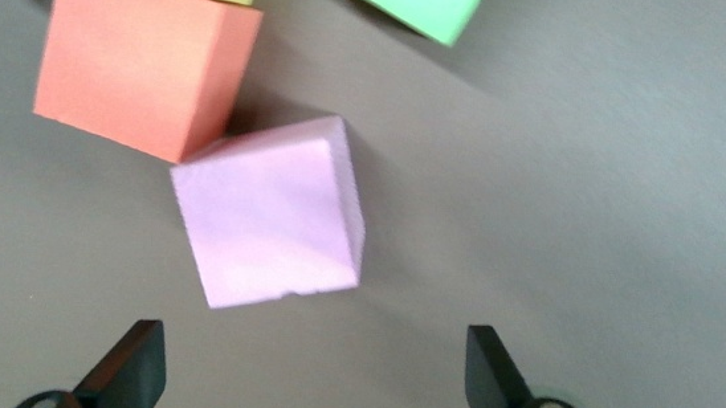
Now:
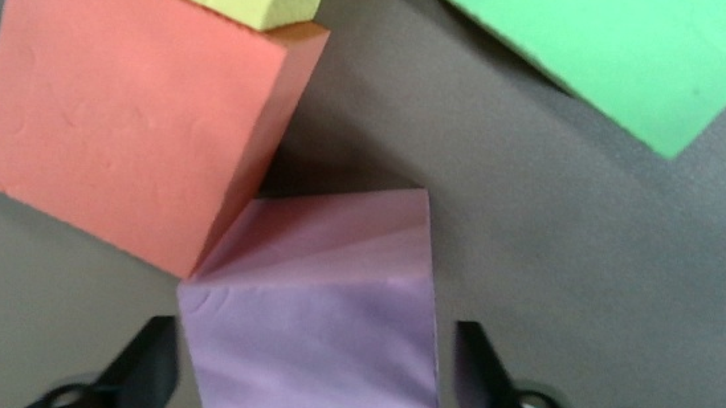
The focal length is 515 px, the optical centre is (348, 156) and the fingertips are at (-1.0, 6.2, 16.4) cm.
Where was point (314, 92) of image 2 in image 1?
[264, 61]
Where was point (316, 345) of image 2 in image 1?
[262, 199]
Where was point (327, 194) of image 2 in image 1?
[274, 126]
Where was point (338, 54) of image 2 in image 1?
[275, 33]
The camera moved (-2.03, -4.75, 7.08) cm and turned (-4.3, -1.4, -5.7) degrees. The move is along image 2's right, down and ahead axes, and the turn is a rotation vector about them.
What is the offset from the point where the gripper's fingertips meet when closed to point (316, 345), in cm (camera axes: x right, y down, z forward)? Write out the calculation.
Match in image 1: (262, 199)
Lens distortion: small
Corrected for the turn = (262, 199) rotated by (4.3, 1.4, 5.7) degrees = (273, 152)
Parallax in y = 152 - 345 = -193 px
Pixels from centre = 152 - 156 = -4 px
Depth = (focal length * move down - pixels from centre * move ahead) / parallax = (515 * (-4.75) - (-4) * 7.08) / (-193) = (-2446.25 - (-28.32)) / (-193) = -2417.93 / (-193) = 12.5 cm
Right of the camera = (x - centre x) * depth / focal length = (316 - 348) * 12.5 / 515 = -0.8 cm
Down from the camera = (y - centre y) * depth / focal length = (345 - 156) * 12.5 / 515 = 4.6 cm
From the fingertips = (right, down, depth) - fingertips = (-0.8, 4.6, 12.5) - (-1.0, 6.2, 16.4) = (0.2, -1.6, -3.9) cm
Is that point where the fingertips would close? no
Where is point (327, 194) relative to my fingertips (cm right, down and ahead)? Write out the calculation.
Match in image 1: (274, 126)
Lens distortion: small
Corrected for the turn = (274, 126) rotated by (4.3, 1.4, 5.7) degrees = (292, 81)
Parallax in y = 81 - 194 = -113 px
Pixels from centre = 81 - 156 = -75 px
Depth = (focal length * move down - pixels from centre * move ahead) / parallax = (515 * (-4.75) - (-75) * 7.08) / (-113) = (-2446.25 - (-531)) / (-113) = -1915.25 / (-113) = 16.9 cm
Right of the camera = (x - centre x) * depth / focal length = (327 - 348) * 16.9 / 515 = -0.7 cm
Down from the camera = (y - centre y) * depth / focal length = (194 - 156) * 16.9 / 515 = 1.2 cm
From the fingertips = (right, down, depth) - fingertips = (-0.7, 1.2, 16.9) - (-1.0, 6.2, 16.4) = (0.3, -5.0, 0.5) cm
Is that point where the fingertips would close? no
